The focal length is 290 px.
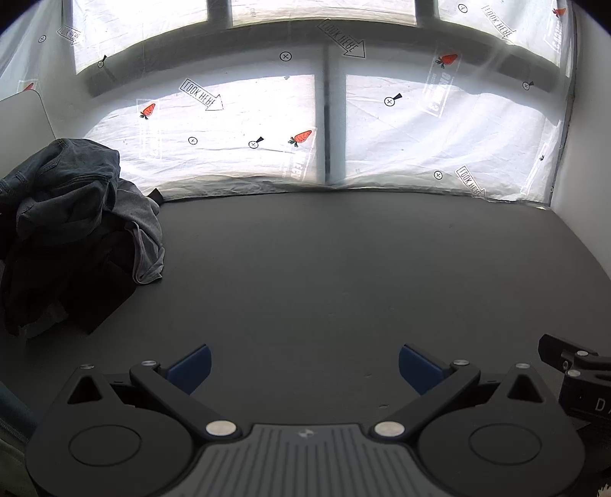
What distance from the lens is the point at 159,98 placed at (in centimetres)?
64.8

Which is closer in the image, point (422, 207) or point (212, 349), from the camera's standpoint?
point (212, 349)

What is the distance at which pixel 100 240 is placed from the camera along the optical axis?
1.684 feet

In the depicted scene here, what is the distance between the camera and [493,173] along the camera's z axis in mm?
769

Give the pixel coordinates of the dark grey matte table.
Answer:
[325,275]

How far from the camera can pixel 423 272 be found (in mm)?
564

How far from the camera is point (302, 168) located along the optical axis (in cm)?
83.2

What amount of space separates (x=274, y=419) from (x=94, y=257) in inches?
18.82

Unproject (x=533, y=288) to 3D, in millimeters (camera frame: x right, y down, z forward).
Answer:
(527, 29, 501)

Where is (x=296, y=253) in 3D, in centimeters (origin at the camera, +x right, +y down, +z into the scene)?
(-1.9, -4.9, 63.2)

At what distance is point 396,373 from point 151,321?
1.479ft

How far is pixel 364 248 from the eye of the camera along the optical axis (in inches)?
25.03

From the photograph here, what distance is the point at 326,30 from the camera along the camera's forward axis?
528mm

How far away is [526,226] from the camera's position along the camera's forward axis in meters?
0.689

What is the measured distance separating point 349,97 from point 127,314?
76.3cm

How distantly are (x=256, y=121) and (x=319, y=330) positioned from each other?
2.012ft

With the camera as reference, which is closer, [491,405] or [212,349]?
[491,405]

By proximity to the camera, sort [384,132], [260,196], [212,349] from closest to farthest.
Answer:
[212,349], [384,132], [260,196]
